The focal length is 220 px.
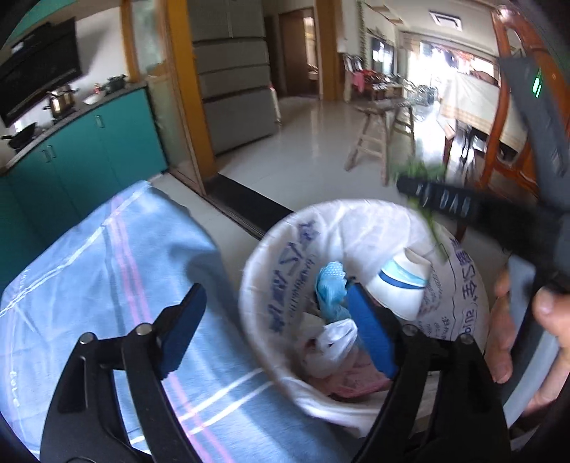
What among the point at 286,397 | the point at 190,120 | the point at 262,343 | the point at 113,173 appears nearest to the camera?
the point at 286,397

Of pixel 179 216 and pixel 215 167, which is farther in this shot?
pixel 215 167

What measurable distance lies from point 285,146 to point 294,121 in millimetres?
836

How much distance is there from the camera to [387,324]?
7.5cm

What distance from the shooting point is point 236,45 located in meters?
1.257

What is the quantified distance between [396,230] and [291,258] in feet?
0.518

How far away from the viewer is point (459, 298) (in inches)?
7.24

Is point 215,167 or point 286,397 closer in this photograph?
point 286,397

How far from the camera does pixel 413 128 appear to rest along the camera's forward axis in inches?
55.84

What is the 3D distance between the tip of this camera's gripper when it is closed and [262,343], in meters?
0.063

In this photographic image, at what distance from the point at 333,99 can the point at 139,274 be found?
4.249m

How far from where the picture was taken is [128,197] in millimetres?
289

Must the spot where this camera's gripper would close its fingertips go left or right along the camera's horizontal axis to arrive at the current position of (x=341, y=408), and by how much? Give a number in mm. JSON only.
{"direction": "right", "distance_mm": 45}

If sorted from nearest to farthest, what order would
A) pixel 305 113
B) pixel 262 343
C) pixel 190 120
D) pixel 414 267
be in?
pixel 262 343 < pixel 414 267 < pixel 190 120 < pixel 305 113

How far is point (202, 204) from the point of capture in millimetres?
1213

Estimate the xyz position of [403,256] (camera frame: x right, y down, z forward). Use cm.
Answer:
(17.4, 3.7, 26.2)

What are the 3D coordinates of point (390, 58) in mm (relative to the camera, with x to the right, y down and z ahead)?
(2714, -4055, 3486)

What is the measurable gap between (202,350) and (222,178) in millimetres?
1381

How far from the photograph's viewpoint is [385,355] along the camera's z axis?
6.5 centimetres

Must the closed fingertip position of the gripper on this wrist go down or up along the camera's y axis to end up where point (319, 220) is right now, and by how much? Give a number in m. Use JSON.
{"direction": "up", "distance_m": 0.046}

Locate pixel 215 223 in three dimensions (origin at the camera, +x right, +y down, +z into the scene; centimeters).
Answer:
(-30.7, -3.0, 107.5)

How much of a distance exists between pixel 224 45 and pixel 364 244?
176.5 centimetres

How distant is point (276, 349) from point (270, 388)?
3.9 cm

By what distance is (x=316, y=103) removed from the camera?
3.299 meters

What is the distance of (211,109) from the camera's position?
1.436m

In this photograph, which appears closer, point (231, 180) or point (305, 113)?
point (231, 180)

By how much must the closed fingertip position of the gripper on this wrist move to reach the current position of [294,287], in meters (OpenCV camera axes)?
(0.025, 0.044, 0.158)
